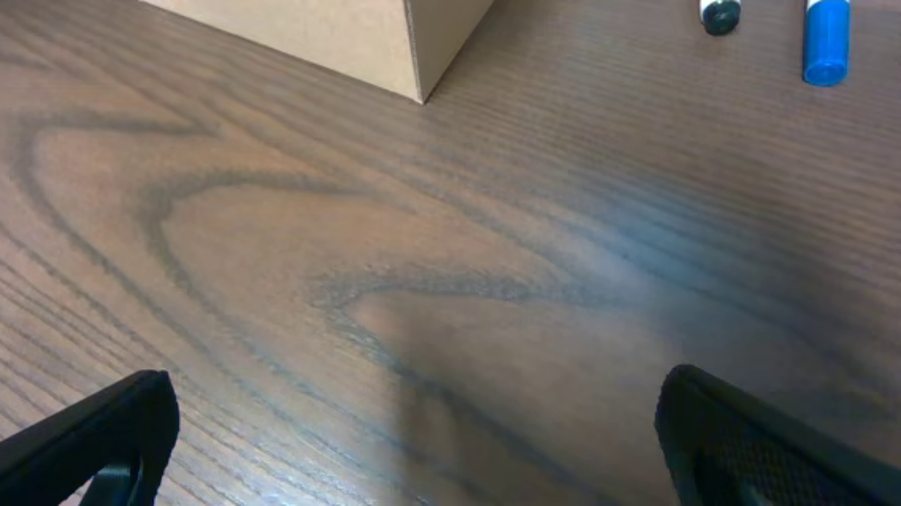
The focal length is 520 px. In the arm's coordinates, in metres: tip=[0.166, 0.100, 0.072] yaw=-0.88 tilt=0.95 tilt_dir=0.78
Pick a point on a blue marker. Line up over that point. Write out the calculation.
Blue marker: at (825, 38)
Going straight down, the gripper lands at: (442, 452)
Offset right in the image: about 0.166 m
Offset up in the image: about 0.157 m
Image right, in the arm's axes = (cos(yaw), sin(yaw)) = (cos(-0.88), sin(-0.88)) = (0.637, -0.771)
Image up, in the arm's axes = (-sin(yaw), cos(yaw)) = (0.771, 0.637)
Move = offset right * image right + offset up * image up = 0.166 * (0.637, -0.771) + 0.157 * (0.771, 0.637) = (0.227, -0.028) m
New position = tip + move = (0.166, 0.100) + (0.227, -0.028) = (0.393, 0.072) m
Distance to move = sqrt(0.227^2 + (-0.028)^2) = 0.229 m
Lined up before moving (within 0.02 m)? 0.229 >= 0.02, so no
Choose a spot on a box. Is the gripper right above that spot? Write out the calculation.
Box: at (368, 3)
Going straight down, the gripper lands at: (442, 452)
Offset right in the image: about -0.022 m
Offset up in the image: about 0.153 m
Image right, in the arm's axes = (cos(yaw), sin(yaw)) = (cos(-0.88), sin(-0.88)) = (0.637, -0.771)
Image up, in the arm's axes = (-sin(yaw), cos(yaw)) = (0.771, 0.637)
Move = offset right * image right + offset up * image up = -0.022 * (0.637, -0.771) + 0.153 * (0.771, 0.637) = (0.104, 0.114) m
New position = tip + move = (0.166, 0.100) + (0.104, 0.114) = (0.270, 0.214) m
Distance to move = sqrt(0.104^2 + 0.114^2) = 0.154 m
Lined up (within 0.02 m)? 0.154 >= 0.02, so no
